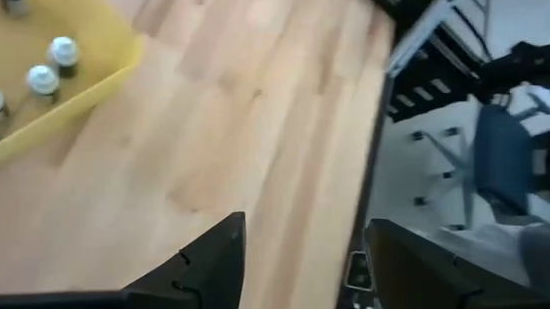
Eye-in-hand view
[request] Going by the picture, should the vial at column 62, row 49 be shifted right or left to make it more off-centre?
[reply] Left.
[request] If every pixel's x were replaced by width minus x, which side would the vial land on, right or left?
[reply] Right.
